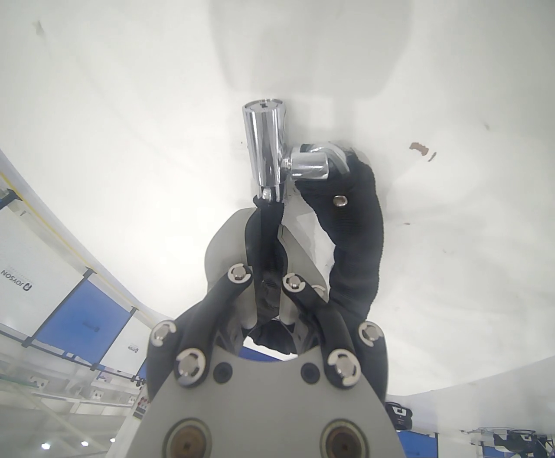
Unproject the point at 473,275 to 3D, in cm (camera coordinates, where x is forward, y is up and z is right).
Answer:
(12.6, -3.1, 13.5)

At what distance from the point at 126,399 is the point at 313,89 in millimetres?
5024

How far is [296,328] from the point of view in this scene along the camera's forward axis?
0.086 m

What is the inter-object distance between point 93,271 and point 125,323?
0.925 m

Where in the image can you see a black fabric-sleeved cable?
(356, 243)

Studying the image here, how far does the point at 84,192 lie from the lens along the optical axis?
0.210 metres

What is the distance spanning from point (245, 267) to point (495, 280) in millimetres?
161

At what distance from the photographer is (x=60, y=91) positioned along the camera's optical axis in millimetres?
132

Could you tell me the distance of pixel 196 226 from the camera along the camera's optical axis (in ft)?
0.625

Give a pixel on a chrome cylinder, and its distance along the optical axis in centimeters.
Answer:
(264, 147), 9.0 centimeters

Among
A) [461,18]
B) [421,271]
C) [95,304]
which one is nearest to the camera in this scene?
[461,18]

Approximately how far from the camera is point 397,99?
0.082m

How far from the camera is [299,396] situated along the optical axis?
5.4 cm

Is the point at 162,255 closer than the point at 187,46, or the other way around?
the point at 187,46

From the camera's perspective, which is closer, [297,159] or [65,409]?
[297,159]

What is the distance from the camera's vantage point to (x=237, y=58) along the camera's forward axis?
0.090 meters

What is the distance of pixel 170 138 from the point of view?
0.131 m

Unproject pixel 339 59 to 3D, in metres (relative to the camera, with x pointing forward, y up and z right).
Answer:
(0.080, 0.069, 0.030)

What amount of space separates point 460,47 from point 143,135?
0.169 metres
